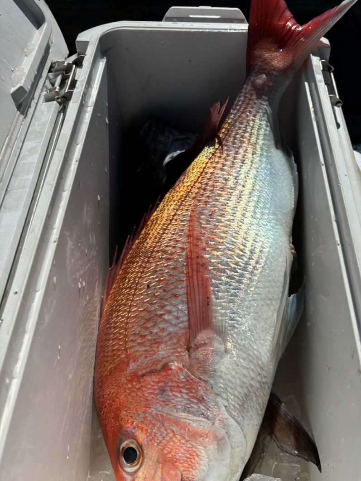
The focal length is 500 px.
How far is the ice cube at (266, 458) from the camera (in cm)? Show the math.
Edge pixels: (272, 440), (261, 474)
Physical span ~ 3.5 cm
Span in pixels = sqrt((272 - 261)**2 + (474 - 440)**2) = 36 px
Depth = focal length * physical span / span in pixels = 500 * 3.5 / 36 = 48.6 cm
